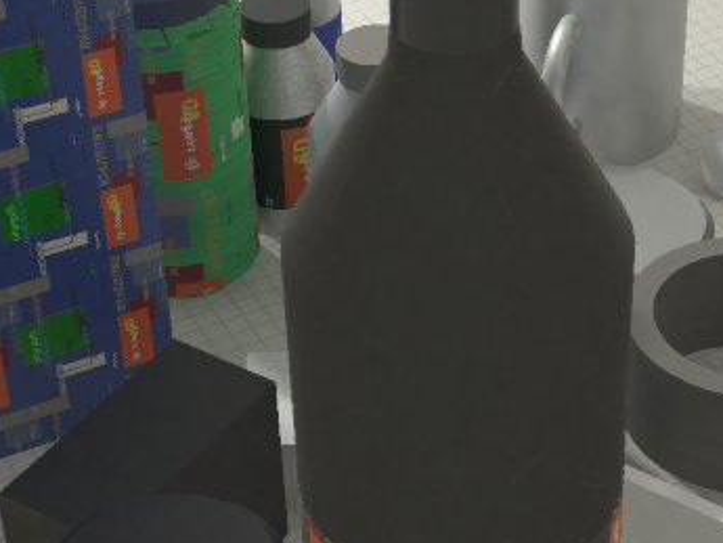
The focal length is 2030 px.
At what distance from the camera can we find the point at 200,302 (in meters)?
0.860

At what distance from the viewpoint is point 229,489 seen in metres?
0.702

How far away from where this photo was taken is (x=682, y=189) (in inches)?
33.52

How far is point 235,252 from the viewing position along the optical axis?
0.854 metres

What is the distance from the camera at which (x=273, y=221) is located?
890 mm

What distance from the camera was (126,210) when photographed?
0.748m

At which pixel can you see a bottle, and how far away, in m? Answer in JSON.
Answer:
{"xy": [459, 378], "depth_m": 0.473}

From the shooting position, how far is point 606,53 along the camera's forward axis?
2.909 feet

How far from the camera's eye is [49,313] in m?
0.759
